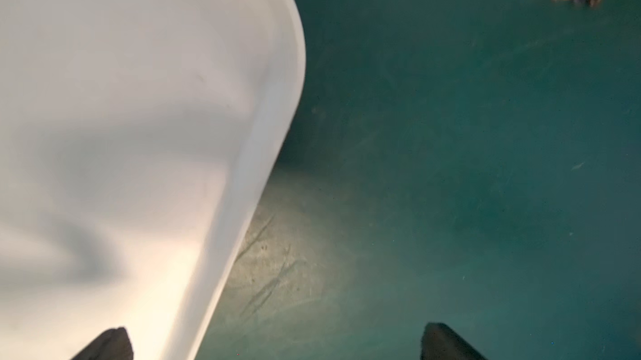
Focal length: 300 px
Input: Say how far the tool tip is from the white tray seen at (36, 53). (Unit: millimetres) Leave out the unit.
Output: 108
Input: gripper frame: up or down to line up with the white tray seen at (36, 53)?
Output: up
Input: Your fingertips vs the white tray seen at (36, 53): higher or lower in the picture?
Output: lower
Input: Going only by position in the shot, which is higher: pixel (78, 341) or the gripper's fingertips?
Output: the gripper's fingertips
